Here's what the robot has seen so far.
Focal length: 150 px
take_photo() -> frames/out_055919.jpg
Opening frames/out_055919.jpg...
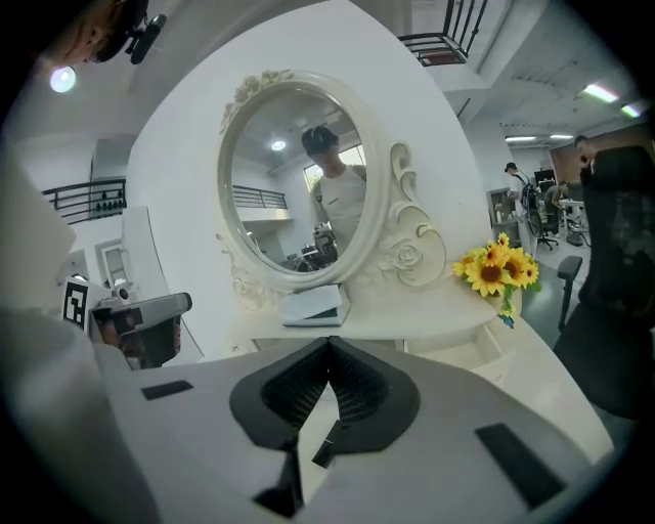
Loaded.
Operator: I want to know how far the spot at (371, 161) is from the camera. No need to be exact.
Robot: Approx. 27 centimetres
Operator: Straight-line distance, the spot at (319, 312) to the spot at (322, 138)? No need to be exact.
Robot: Approx. 41 centimetres
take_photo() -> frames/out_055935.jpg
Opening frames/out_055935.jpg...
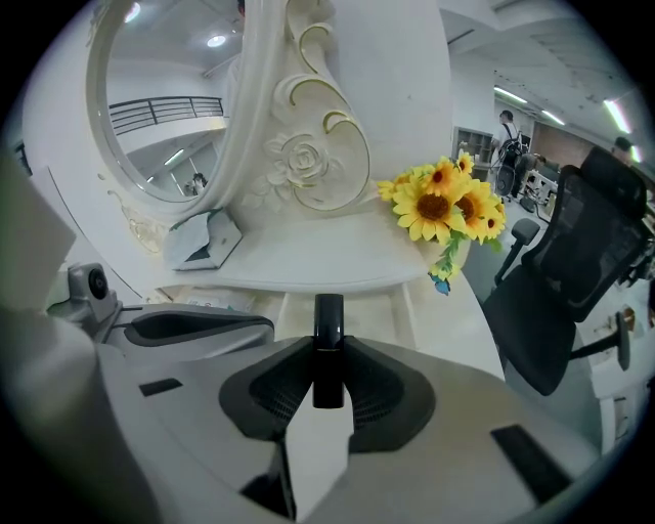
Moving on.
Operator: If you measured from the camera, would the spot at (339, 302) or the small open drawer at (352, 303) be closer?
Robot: The spot at (339, 302)
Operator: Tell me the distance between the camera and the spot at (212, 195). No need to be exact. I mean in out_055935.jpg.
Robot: Approx. 21 centimetres
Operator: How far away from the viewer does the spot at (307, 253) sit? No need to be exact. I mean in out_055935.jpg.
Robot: Approx. 20 centimetres
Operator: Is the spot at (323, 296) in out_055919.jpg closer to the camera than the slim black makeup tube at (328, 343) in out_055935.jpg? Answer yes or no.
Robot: No
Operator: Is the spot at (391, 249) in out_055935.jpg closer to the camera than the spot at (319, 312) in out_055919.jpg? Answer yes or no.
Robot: Yes
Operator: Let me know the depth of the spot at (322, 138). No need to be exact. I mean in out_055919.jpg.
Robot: Approx. 33 centimetres
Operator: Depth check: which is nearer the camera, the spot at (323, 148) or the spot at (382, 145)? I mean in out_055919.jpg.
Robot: The spot at (382, 145)
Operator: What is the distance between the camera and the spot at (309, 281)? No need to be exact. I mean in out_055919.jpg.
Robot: Approx. 39 centimetres
